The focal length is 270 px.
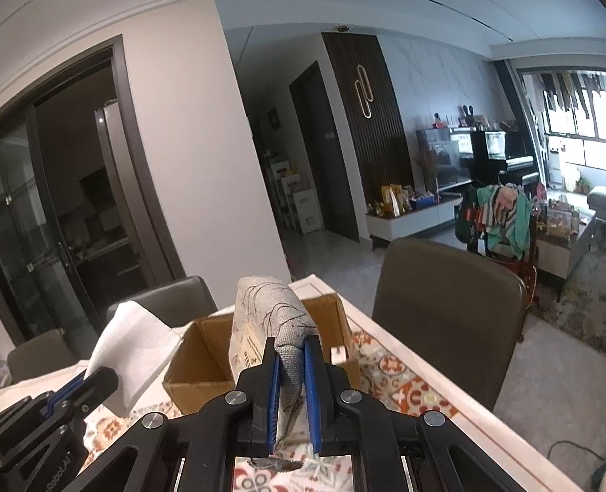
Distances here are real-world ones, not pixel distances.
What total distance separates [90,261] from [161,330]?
3607 millimetres

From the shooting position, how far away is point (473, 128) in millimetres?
2814

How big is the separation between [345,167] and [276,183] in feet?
4.643

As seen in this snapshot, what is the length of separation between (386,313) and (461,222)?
87.6cm

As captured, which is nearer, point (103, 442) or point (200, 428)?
point (200, 428)

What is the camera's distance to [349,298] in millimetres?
2009

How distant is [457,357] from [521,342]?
115.9 cm

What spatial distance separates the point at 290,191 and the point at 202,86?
258.7 centimetres

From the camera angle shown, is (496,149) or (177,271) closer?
(177,271)

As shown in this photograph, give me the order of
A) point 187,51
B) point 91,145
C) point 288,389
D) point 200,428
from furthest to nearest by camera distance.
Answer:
point 91,145
point 187,51
point 288,389
point 200,428

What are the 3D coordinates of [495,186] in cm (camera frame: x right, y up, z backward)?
(89.2, 29.8, -102.4)

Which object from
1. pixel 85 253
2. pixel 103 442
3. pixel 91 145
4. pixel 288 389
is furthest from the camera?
pixel 85 253

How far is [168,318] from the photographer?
69.7cm

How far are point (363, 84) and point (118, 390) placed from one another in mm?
2791

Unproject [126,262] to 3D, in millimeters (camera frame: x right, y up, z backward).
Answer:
(-2179, -162, -2885)

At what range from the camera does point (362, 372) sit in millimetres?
407

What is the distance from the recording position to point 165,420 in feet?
0.193

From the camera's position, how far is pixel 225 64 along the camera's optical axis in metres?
1.247

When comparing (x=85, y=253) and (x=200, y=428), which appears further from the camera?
(x=85, y=253)

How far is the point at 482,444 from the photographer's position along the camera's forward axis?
8.48 inches

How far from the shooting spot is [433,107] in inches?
104.47

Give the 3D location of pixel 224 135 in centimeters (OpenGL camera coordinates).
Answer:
(-41.4, 60.2, -134.8)

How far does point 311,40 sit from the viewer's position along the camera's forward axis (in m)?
2.233
